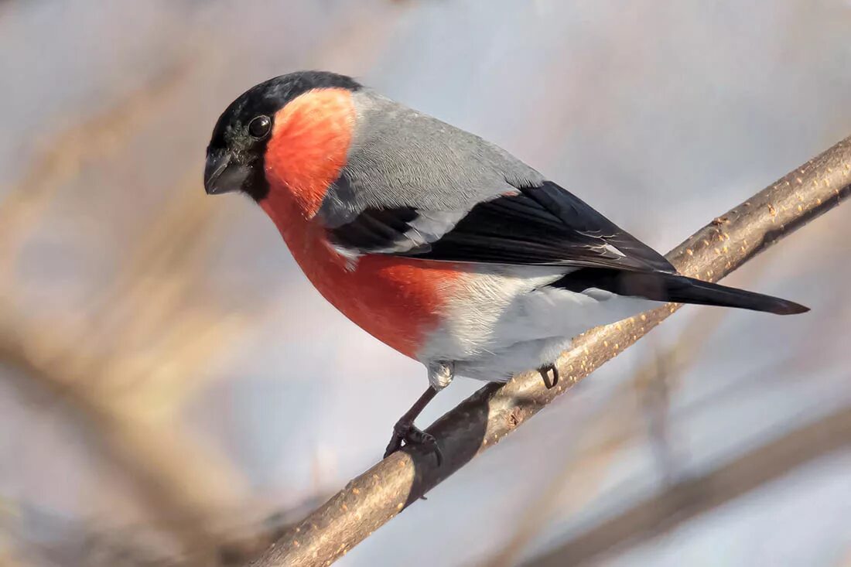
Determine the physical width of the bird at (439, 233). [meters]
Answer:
About 0.078 meters
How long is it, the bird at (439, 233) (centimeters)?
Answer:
About 14.6 centimeters
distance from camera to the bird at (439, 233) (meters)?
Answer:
About 0.329 meters
